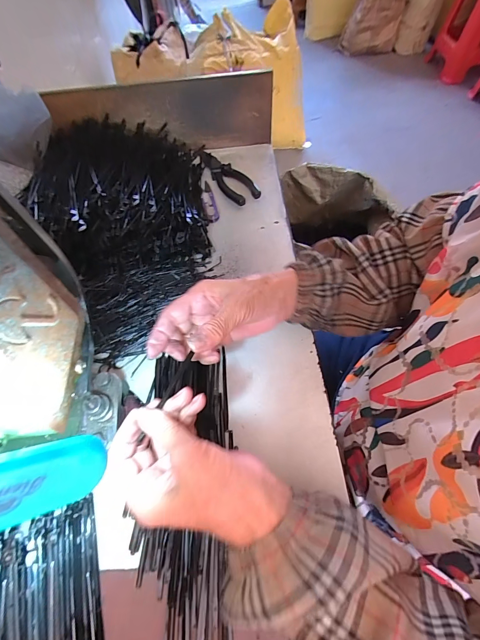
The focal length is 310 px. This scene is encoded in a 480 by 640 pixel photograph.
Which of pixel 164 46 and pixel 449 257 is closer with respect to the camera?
pixel 449 257

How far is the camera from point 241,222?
18.82 inches

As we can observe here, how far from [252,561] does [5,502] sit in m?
0.145

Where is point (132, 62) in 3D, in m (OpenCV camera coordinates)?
(-0.418, -0.998, 1.190)

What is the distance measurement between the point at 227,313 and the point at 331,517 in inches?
6.66

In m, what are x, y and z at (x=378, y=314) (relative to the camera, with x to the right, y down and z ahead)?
(0.148, -0.006, 0.328)

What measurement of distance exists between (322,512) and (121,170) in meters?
0.493

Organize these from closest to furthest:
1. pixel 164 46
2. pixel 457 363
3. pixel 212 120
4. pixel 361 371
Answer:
pixel 457 363, pixel 361 371, pixel 212 120, pixel 164 46

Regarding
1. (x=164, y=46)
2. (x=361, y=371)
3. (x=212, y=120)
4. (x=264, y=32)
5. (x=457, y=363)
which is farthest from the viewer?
(x=264, y=32)

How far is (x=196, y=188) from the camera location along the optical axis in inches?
20.58

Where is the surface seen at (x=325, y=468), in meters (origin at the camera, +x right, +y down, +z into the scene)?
(0.083, 0.143, 0.297)

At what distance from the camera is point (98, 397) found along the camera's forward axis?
0.290 metres

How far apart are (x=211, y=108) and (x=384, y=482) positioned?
0.612 metres

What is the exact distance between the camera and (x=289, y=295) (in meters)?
0.313

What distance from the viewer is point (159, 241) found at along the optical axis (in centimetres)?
41.7

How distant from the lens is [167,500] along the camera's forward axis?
0.671 ft

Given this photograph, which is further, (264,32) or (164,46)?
(264,32)

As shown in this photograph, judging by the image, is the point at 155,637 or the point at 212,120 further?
the point at 212,120

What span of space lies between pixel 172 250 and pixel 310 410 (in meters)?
0.268

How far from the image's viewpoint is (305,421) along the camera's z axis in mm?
324

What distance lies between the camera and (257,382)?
1.141 feet

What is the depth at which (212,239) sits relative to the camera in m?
0.453

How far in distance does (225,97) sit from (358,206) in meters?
0.469
